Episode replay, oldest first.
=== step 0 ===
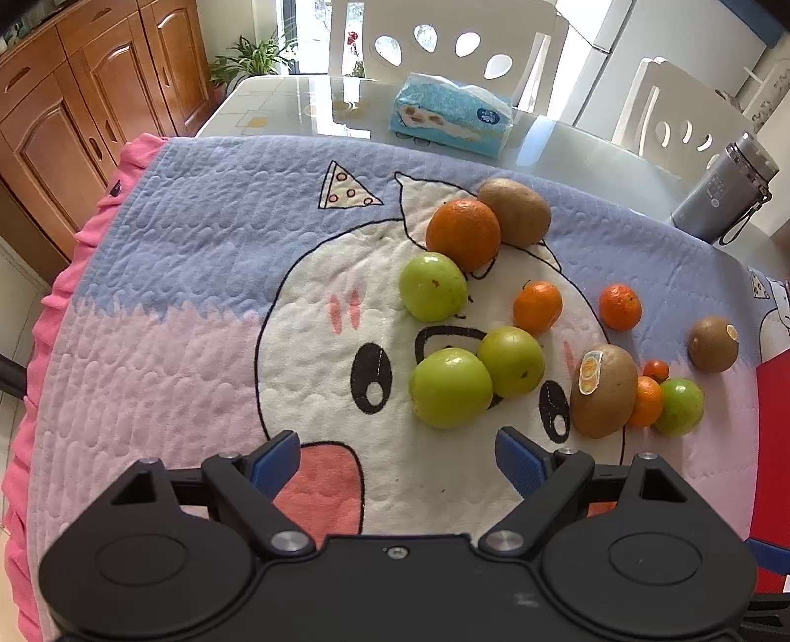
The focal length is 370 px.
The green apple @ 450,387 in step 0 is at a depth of 20.9 cm.
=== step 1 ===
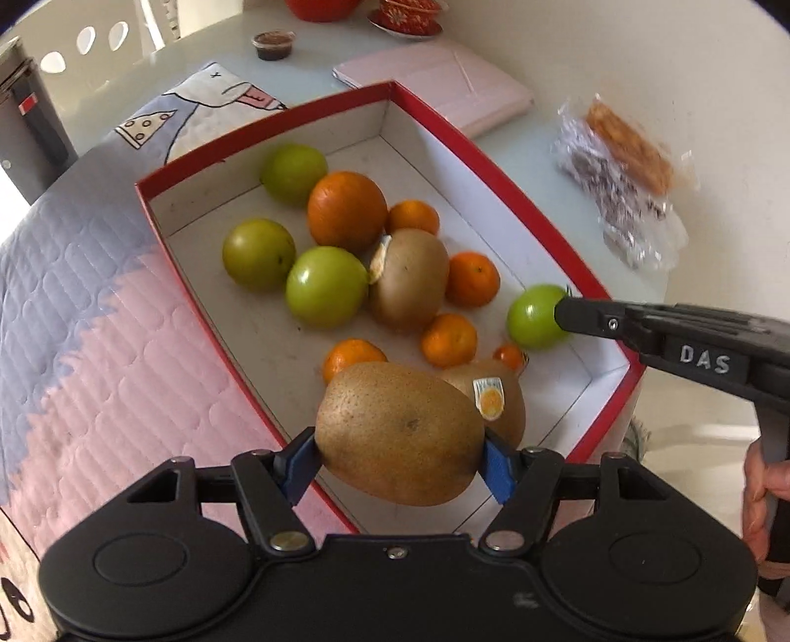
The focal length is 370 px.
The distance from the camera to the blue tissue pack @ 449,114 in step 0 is 34.3 cm.
